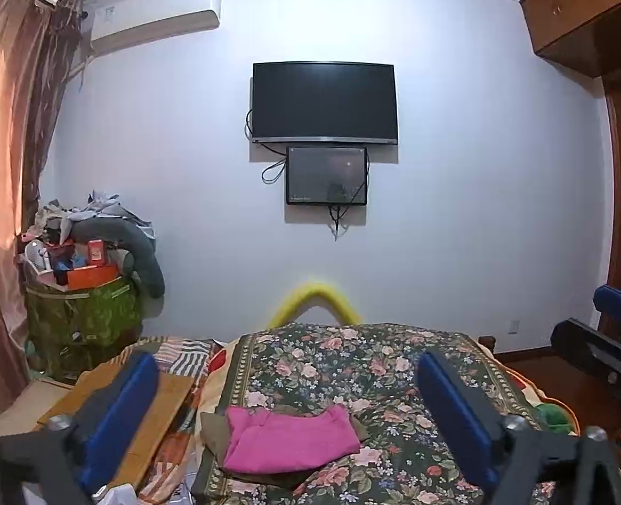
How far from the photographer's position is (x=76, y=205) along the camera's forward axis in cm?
165.7

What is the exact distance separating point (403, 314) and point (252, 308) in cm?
84.3

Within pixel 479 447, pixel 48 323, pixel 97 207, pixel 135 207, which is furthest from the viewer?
pixel 135 207

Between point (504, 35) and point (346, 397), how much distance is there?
228.8 centimetres

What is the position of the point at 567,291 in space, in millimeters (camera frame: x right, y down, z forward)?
(1846, 257, 1795)

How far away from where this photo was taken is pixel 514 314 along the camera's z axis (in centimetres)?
179.8

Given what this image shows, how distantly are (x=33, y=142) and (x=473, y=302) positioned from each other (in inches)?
109.84

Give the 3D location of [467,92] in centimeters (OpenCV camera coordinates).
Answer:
(92.1, -92.8, 158.3)

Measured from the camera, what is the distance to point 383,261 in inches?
67.94

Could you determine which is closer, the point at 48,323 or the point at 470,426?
the point at 470,426

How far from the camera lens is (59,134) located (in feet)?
5.198

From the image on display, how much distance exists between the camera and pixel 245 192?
5.468ft

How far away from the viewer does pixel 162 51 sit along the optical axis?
1.529 m

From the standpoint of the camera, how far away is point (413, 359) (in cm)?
85.9

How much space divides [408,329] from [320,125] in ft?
3.431

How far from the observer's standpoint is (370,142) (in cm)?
155.8

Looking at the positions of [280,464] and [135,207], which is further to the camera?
[135,207]

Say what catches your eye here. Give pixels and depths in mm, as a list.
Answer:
- TV (324,103): 1520 mm
- folded olive-brown garment (216,430): 564 mm
